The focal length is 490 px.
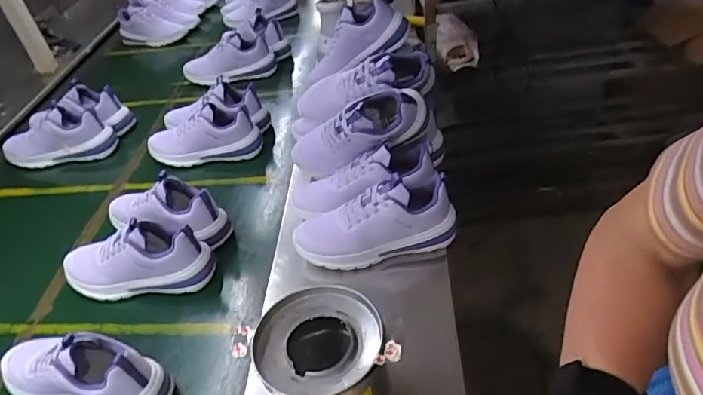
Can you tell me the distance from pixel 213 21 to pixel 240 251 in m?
1.13

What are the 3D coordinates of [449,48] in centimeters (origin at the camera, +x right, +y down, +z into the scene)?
(26.6, -40.2, 132.7)

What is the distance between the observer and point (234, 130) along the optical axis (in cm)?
100.7

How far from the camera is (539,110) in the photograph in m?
1.53

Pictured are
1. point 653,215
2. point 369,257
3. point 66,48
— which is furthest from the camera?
point 66,48

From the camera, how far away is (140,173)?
105.9cm

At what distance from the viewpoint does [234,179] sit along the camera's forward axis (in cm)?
100.2

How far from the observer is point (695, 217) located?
29.5 centimetres

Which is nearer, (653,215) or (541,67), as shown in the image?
(653,215)

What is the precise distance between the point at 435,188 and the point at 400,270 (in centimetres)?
14.5

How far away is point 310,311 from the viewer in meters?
0.57

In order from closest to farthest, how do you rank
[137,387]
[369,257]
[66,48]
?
[137,387] → [369,257] → [66,48]

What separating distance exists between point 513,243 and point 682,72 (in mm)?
652

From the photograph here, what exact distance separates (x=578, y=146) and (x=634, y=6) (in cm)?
45.3

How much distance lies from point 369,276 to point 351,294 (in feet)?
0.61

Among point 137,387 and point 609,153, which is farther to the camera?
point 609,153

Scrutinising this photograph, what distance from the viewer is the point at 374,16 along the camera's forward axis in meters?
0.96

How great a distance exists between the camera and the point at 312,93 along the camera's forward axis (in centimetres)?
89.6

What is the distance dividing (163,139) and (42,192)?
0.28 meters

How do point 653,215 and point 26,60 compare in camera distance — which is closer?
point 653,215

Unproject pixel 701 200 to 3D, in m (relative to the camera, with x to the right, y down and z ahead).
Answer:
(0.208, 0.002, 0.292)

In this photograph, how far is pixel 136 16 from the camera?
151.9cm

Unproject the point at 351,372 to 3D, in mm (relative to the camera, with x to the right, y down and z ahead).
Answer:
(0, 178, 501)
